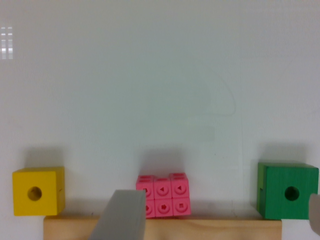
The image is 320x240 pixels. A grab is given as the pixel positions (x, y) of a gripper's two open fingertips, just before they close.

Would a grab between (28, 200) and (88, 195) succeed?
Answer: No

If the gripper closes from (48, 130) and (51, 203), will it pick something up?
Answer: No

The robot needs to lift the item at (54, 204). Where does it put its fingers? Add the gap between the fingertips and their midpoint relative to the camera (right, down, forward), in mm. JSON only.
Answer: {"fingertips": [[21, 220], [68, 161]], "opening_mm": 89, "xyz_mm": [-137, 85, 367]}

